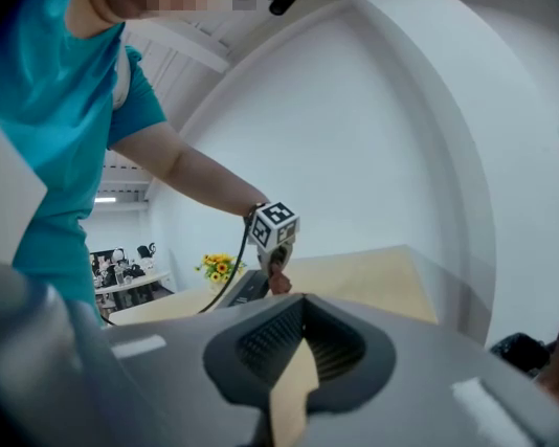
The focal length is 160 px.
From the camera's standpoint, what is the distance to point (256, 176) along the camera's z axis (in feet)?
3.74

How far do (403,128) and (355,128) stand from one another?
246mm

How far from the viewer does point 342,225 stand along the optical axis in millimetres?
801

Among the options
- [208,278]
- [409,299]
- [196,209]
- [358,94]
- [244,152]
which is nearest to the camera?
[409,299]

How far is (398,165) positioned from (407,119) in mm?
242

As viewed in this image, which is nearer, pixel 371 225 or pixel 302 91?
pixel 371 225

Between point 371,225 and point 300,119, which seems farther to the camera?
point 300,119

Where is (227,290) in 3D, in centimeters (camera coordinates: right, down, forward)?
(-19.1, 24.2, 54.8)

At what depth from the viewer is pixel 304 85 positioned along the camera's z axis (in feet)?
2.76

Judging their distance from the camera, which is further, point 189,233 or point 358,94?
point 189,233

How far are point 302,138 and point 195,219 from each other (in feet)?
5.09

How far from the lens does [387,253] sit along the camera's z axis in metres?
0.62

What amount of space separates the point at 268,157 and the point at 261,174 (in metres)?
0.13

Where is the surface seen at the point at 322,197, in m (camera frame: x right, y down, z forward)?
(0.241, -0.148, 0.855)

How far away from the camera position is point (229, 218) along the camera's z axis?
139.2cm

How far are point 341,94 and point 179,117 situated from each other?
2.31 meters

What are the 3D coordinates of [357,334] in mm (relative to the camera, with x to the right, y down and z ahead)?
(35, 53, 60)

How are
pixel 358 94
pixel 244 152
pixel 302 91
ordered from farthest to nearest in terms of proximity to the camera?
1. pixel 244 152
2. pixel 302 91
3. pixel 358 94

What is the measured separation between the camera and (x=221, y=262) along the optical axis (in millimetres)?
566

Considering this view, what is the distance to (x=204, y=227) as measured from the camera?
170.0 cm

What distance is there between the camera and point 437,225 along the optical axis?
504mm

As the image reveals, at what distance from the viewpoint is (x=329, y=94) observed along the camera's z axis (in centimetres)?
75.2

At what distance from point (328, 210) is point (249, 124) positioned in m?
0.94
